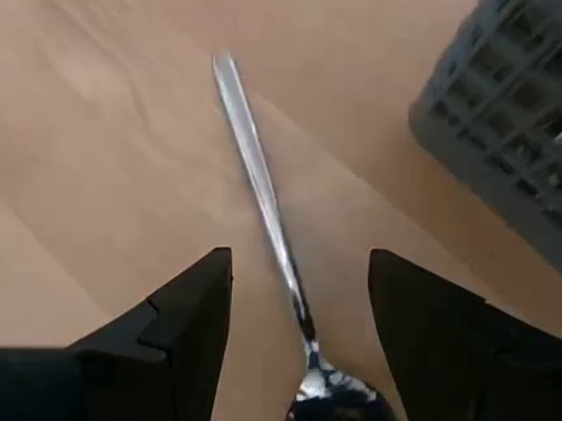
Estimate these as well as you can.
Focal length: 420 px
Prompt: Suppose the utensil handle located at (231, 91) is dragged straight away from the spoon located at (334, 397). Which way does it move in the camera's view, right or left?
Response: left

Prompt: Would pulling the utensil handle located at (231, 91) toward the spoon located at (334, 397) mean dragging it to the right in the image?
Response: yes

